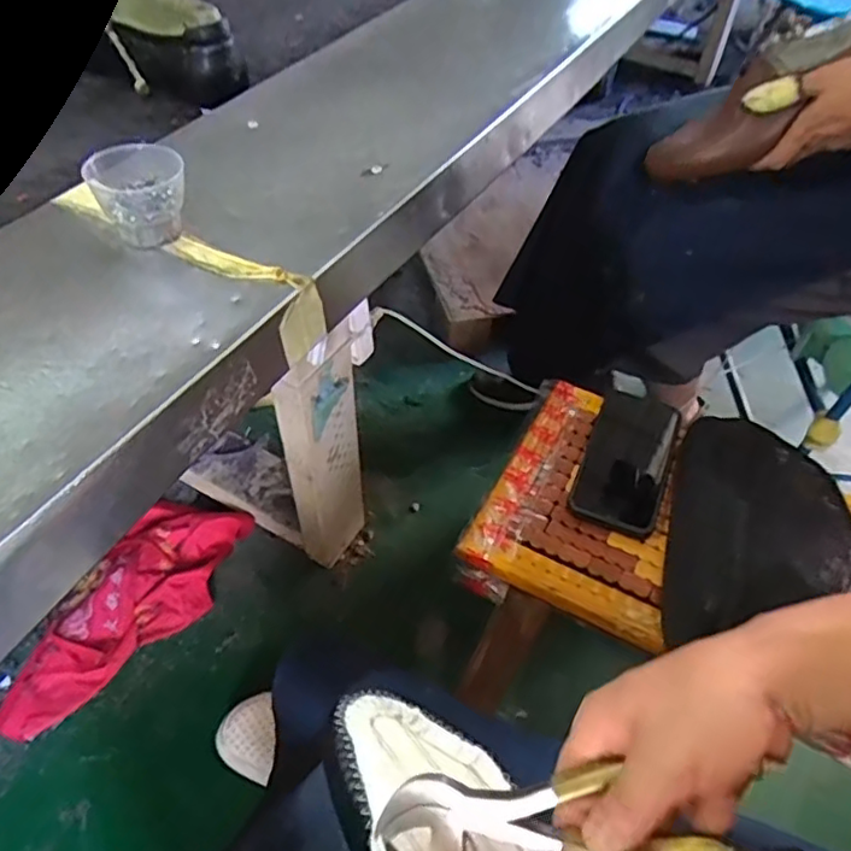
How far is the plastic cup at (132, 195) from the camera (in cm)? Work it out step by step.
Endpoints: (135, 142), (135, 248)
Physical size ≈ 7.5 cm
Apparent size = 248 - 142 = 106 px
Focal length ≈ 690 px
Depth = focal length × physical size / apparent size = 690 × 7.5 / 106 = 48.8 cm
